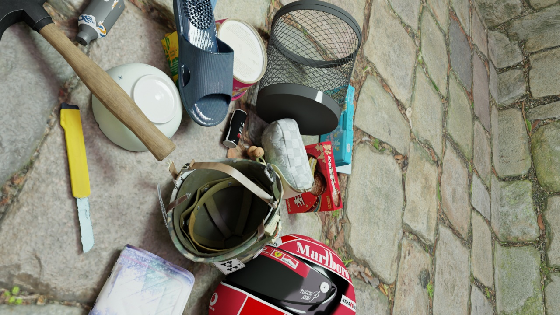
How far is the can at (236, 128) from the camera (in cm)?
84.9
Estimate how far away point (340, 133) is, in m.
1.068
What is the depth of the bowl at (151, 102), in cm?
67.7
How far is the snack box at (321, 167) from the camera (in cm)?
93.2
